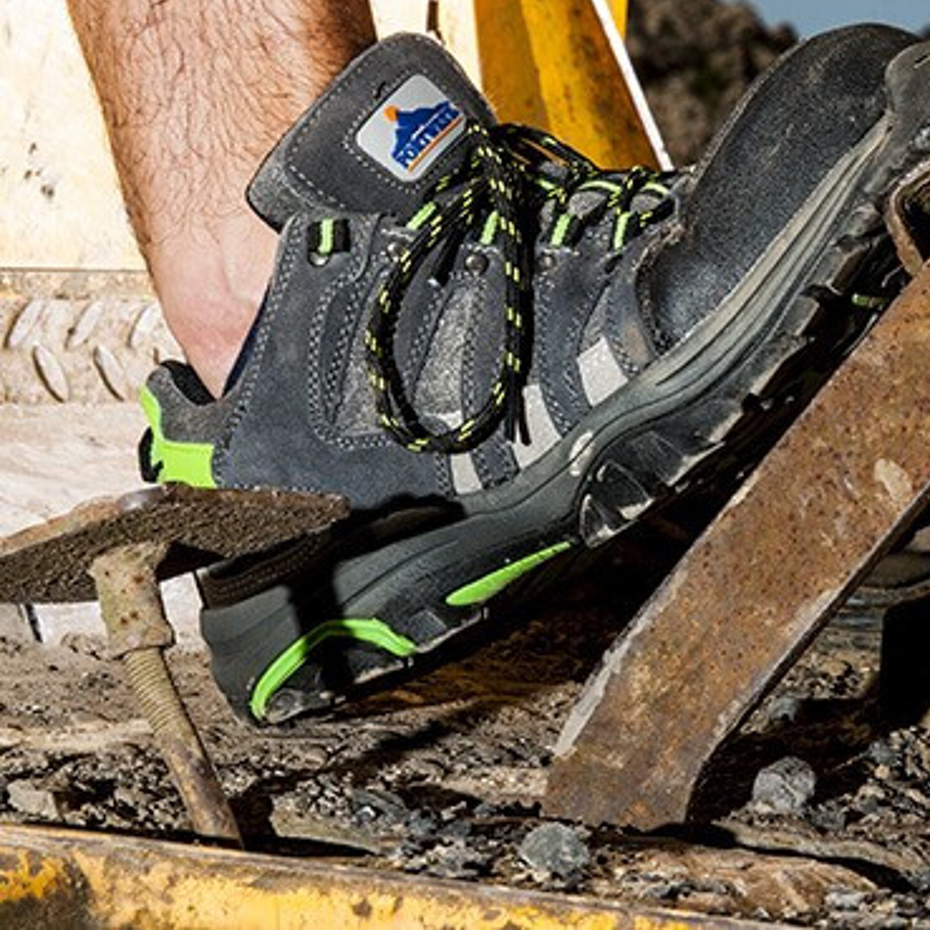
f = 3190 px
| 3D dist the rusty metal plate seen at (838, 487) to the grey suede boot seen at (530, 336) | 13.0 centimetres |
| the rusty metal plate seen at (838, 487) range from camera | 92.2 centimetres |
